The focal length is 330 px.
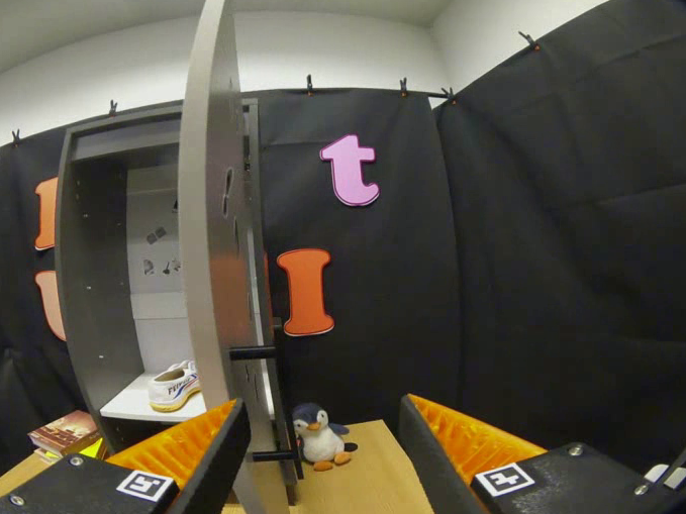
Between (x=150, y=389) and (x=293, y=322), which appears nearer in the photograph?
(x=150, y=389)

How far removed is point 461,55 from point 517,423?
207.1 centimetres

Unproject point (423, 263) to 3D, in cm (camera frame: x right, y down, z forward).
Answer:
(27.7, 2.3, 110.8)

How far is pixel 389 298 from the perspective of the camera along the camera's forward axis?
3.557 ft

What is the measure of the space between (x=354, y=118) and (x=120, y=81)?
1.274 m

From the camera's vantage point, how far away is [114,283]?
63.8cm

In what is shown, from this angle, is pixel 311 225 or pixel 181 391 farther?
pixel 311 225

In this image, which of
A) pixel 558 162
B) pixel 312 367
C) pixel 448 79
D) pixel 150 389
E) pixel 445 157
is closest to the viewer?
pixel 150 389

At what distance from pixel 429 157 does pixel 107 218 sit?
105.4cm

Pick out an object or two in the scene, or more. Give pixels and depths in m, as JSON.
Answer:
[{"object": "pale wood counter", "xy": [368, 505], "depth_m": 0.519}]

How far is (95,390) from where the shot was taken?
0.457 meters

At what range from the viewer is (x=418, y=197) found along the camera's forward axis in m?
1.121

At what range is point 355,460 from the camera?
714mm

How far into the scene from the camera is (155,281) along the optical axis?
0.737 m

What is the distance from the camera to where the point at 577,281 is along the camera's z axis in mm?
717

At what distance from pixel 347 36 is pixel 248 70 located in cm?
66.4

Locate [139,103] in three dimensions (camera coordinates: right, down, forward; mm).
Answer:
(-948, -851, 1191)

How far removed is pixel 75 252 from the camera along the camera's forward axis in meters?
0.478
